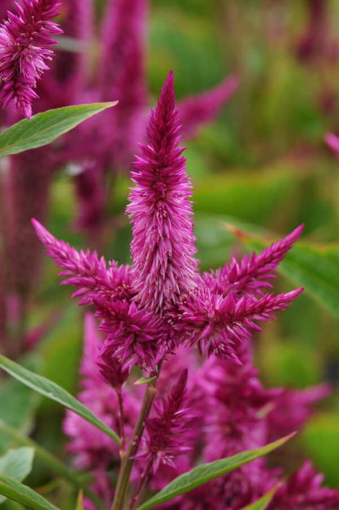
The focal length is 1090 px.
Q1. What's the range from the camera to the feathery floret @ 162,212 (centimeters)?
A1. 41.1

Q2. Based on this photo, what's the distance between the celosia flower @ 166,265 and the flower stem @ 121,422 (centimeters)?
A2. 8.4

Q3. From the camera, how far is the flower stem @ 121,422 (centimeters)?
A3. 46.5

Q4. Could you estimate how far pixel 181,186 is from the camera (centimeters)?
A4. 41.2

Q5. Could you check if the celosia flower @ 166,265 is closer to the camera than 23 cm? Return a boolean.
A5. False

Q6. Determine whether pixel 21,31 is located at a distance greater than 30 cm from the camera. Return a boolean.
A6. True

